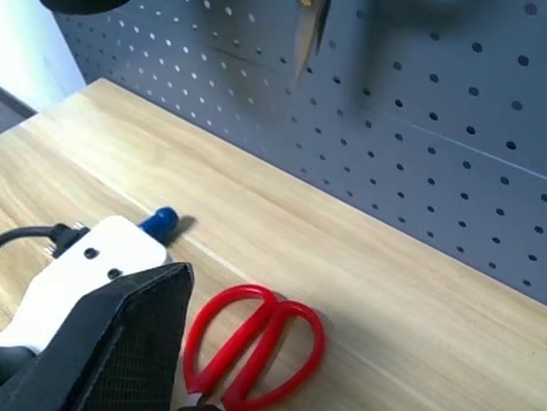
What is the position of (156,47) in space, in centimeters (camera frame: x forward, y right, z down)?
(52.4, -10.6, -14.4)

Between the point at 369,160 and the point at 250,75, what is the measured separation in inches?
4.65

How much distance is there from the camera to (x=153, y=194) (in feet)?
1.610

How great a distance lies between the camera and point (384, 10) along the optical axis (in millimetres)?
295

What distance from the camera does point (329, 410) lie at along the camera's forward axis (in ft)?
1.052

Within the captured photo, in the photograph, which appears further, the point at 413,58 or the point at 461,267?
the point at 461,267

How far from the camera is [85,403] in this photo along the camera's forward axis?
0.064 m

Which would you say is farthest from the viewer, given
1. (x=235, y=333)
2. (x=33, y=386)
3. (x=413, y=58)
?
(x=235, y=333)

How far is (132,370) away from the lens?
0.076 metres

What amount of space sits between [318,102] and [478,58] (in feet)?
0.468

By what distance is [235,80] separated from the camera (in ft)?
1.494

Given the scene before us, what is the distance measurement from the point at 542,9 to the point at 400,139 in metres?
0.135

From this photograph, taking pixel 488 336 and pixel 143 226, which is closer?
pixel 488 336

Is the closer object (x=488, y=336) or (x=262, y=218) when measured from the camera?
(x=488, y=336)

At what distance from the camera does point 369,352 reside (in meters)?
0.342

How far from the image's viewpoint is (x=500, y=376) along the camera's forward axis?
30.9 centimetres

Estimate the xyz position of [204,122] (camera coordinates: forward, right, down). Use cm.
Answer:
(53.9, -6.5, -7.9)

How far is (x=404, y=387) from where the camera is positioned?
0.319m

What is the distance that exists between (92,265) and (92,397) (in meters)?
0.220

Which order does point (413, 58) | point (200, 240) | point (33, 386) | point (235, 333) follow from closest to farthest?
point (33, 386) → point (413, 58) → point (235, 333) → point (200, 240)

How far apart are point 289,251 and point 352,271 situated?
52 millimetres

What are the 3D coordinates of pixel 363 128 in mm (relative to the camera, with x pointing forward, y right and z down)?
(373, 61, -52)

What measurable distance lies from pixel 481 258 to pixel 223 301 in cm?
17.8
